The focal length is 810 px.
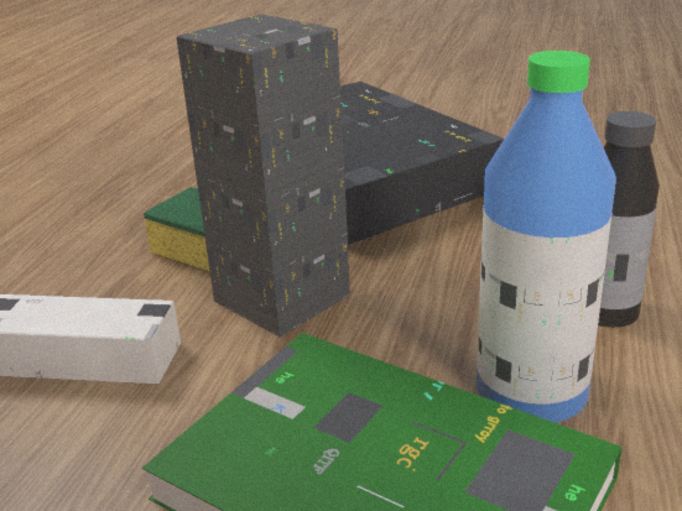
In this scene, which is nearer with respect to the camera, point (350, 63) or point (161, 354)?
point (161, 354)

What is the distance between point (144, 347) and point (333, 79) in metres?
0.208

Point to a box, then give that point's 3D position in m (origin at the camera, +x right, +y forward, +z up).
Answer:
(269, 166), at (-0.045, 0.502, 0.055)

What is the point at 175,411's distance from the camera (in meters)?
0.499

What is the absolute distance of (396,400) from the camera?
1.518ft

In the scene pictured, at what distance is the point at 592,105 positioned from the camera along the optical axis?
3.101 feet

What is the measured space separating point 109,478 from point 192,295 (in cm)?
18.9

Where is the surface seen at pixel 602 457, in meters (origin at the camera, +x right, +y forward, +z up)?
(0.135, 0.415, -0.104)

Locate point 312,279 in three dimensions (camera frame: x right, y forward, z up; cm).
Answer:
(-2.0, 56.7, -1.6)

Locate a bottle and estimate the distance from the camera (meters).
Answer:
(545, 248), 0.416 meters

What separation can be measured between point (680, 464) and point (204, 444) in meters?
0.259

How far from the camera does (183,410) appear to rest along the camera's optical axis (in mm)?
500

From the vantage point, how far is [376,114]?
799 mm

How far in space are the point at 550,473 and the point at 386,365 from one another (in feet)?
0.400

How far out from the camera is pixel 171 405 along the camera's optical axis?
0.505 meters

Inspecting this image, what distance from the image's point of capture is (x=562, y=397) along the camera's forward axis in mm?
465

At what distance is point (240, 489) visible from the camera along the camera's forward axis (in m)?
0.409

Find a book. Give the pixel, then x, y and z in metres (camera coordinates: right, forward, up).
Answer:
(376, 458), at (0.019, 0.423, -0.106)
